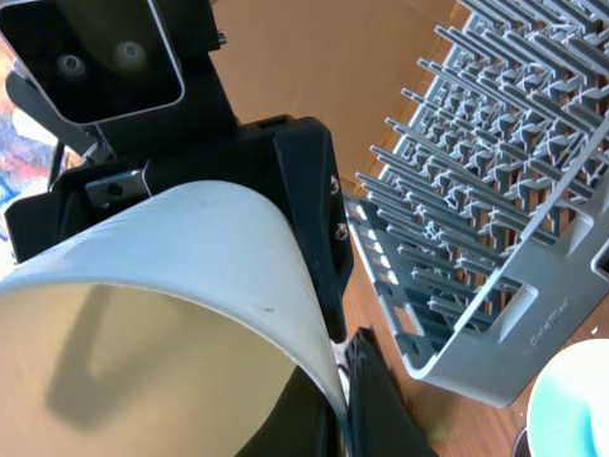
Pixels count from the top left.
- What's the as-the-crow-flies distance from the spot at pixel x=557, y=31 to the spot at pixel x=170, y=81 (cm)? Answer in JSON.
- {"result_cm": 48.9}
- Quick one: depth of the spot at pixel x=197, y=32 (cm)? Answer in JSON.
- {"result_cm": 13.8}
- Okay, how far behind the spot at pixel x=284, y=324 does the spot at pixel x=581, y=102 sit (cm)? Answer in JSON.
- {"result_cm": 32.2}
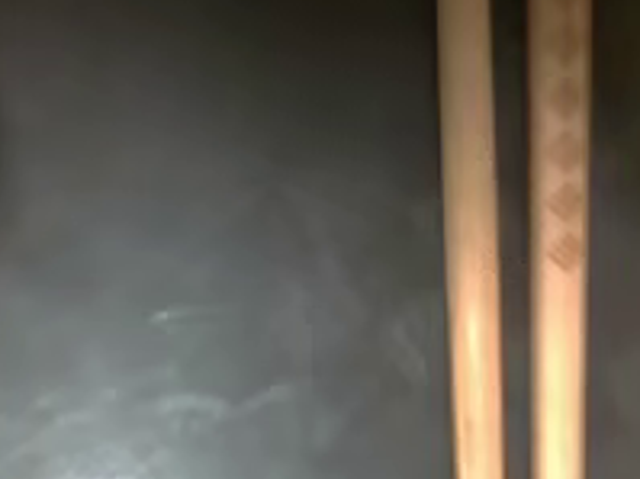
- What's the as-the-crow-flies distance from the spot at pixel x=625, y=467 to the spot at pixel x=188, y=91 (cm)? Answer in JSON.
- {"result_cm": 8.8}
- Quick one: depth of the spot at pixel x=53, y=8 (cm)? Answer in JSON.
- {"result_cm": 13.3}
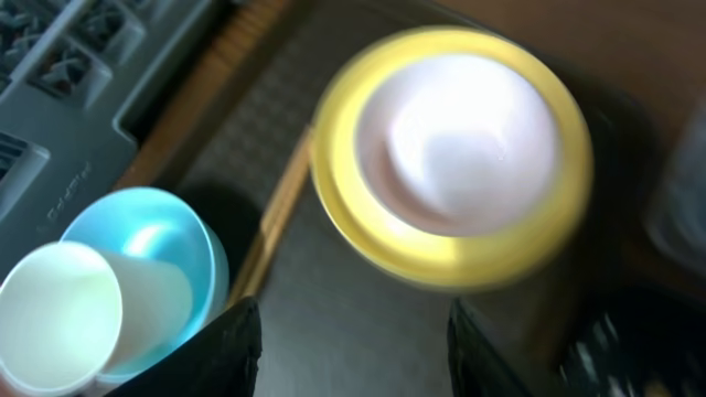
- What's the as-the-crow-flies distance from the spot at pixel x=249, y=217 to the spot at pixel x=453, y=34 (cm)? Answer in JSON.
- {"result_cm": 20.8}
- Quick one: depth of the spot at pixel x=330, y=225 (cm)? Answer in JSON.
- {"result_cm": 26.4}
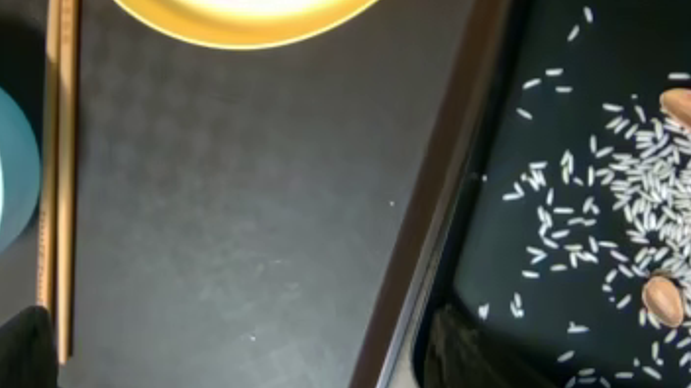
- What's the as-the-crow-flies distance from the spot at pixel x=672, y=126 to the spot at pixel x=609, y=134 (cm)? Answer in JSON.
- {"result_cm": 2.1}
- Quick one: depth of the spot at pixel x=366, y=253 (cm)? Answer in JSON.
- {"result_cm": 28.9}
